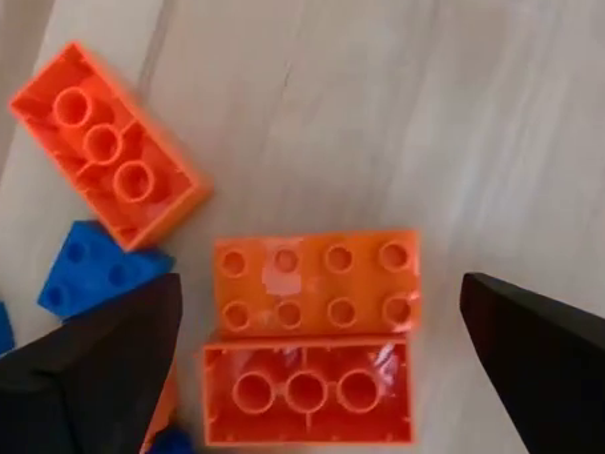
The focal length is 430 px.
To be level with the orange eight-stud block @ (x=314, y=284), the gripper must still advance 2 centimeters.
